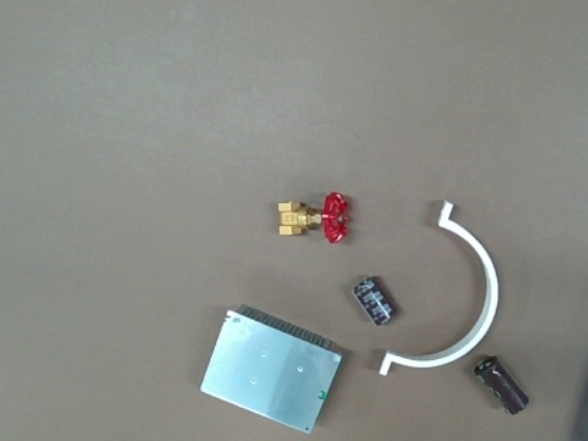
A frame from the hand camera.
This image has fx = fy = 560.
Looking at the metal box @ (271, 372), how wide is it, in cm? I'd estimate 13.3 centimetres.
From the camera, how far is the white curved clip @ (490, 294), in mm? Estimated at 589 millimetres.
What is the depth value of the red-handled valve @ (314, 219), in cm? 58.4 centimetres from the camera.
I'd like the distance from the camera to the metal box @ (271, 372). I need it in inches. I'd say 23.6 inches.
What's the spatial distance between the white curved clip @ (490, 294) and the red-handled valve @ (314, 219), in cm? Approximately 20.1 centimetres.
